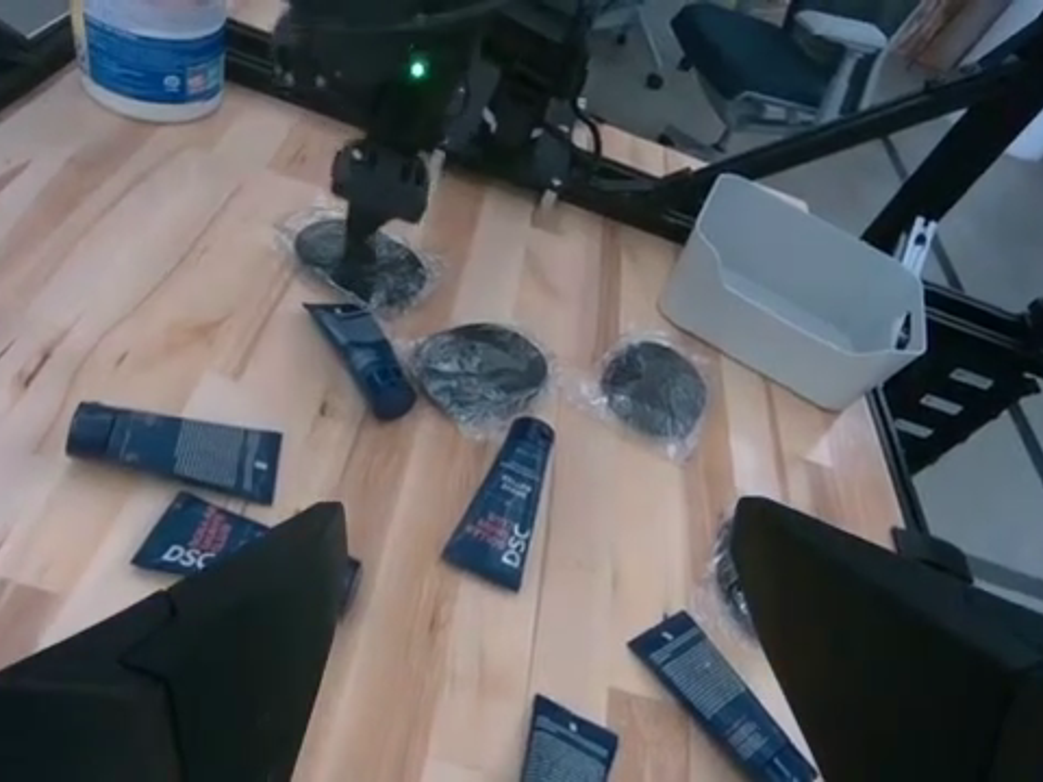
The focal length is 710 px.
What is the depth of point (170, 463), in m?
0.355
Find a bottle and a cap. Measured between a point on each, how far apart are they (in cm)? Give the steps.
Bottle: at (148, 42), depth ≈ 50.8 cm
Cap: at (92, 424), depth ≈ 34.6 cm
Offset in the image plane ≈ 27.7 cm
Depth offset = 50.8 - 34.6 = 16.2 cm
Distance = √(offset in the image plane² + depth offset²) = √(27.7² + 16.2²) = 32.1 cm
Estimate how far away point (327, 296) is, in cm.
48.9
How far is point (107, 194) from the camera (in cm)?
48.9
